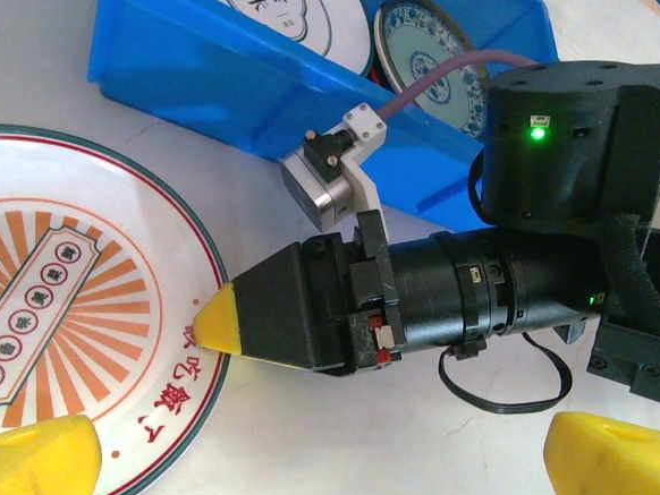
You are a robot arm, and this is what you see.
Please say if the striped plate at (62, 282) is on the left or right of the tool.
left
The striped plate at (62, 282): how far in front of the fingers, along the direction the hand points?
roughly 11.7 cm
